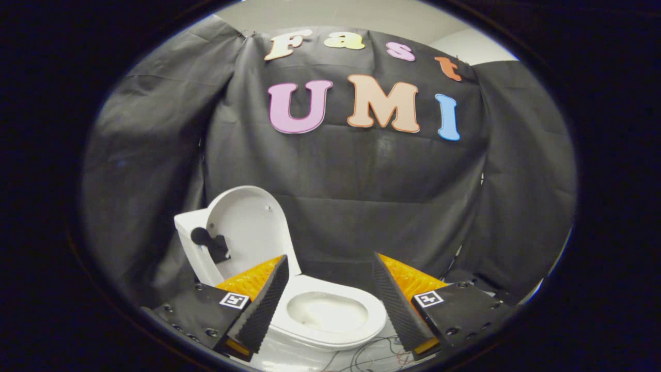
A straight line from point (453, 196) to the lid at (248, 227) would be 100.4 cm long.
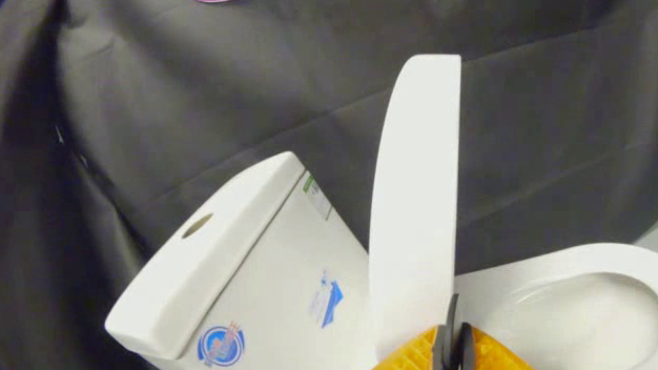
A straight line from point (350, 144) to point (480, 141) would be 26.9 cm long.
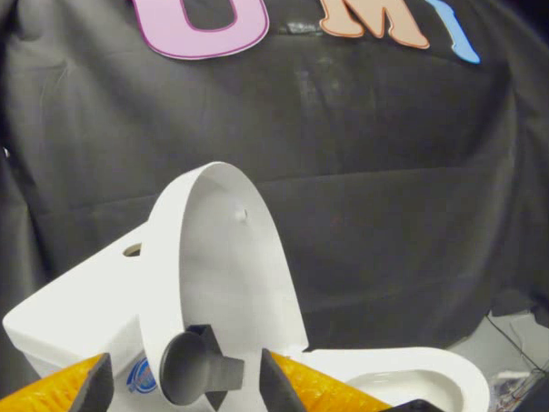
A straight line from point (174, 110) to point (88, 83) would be 20.5 cm long.
